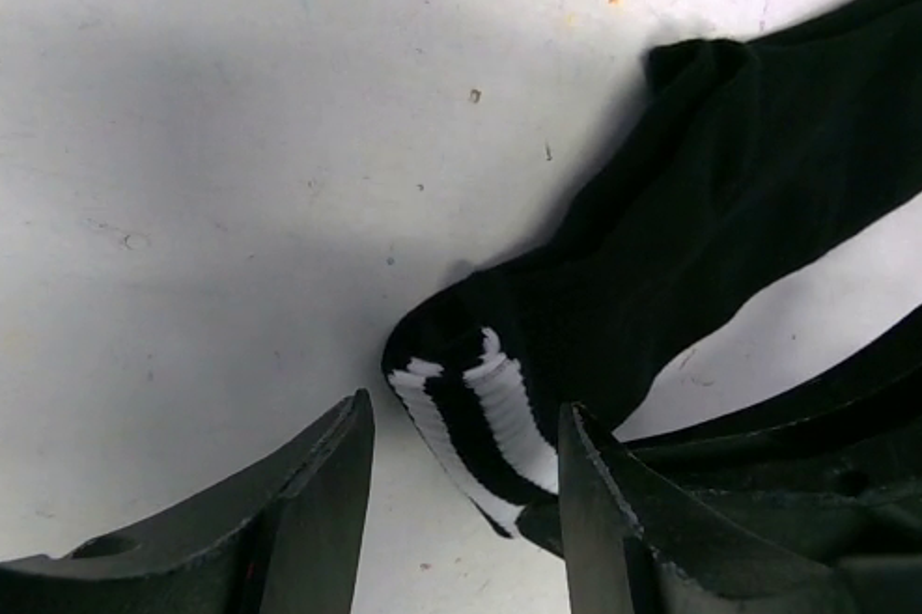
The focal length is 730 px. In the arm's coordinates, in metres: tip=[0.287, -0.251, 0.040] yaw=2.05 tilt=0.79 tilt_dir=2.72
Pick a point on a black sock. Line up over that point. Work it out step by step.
Black sock: at (777, 142)
Going straight down, the gripper lands at: (417, 382)
Offset right in the picture ≈ 0.120 m
Offset up in the picture ≈ 0.040 m
Picture right, in the arm's axes = (cos(yaw), sin(yaw)) = (cos(2.05), sin(2.05)) = (-0.461, 0.887)
Picture up, in the arm's axes = (-sin(yaw), cos(yaw)) = (-0.887, -0.461)
Move = offset right × picture right + offset up × picture up = 0.120 × (-0.461, 0.887) + 0.040 × (-0.887, -0.461) = (-0.091, 0.088) m
Goal = tip + move = (0.287, -0.251) + (-0.091, 0.088) = (0.196, -0.163) m
Distance to move = √((-0.091)² + 0.088²) = 0.127 m
Lined up to begin with (within 0.02 m)? 0.127 ≥ 0.02, so no
